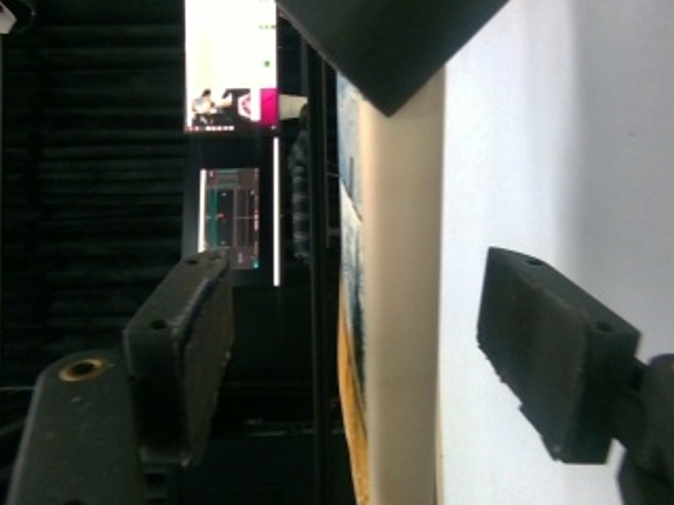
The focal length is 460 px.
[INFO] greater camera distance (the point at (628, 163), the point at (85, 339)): The point at (85, 339)
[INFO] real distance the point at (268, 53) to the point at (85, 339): 4.4 feet
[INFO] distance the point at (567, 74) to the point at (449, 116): 0.5 feet
